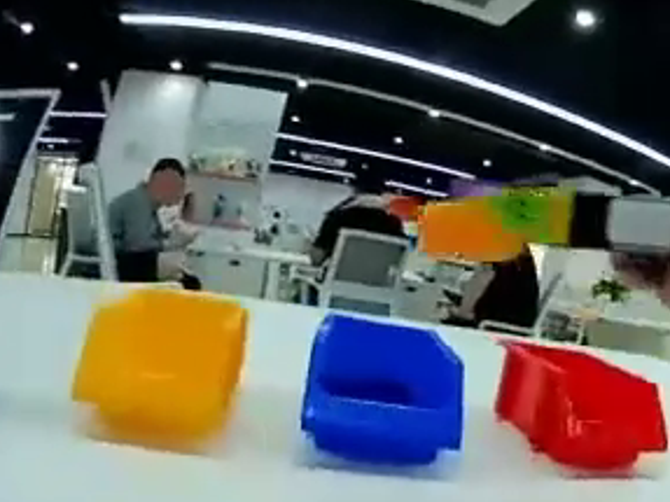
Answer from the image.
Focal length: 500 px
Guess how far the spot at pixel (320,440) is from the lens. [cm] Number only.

33.3

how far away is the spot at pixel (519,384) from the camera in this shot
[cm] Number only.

44.0

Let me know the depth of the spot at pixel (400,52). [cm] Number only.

389.2

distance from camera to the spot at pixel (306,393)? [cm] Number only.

33.5

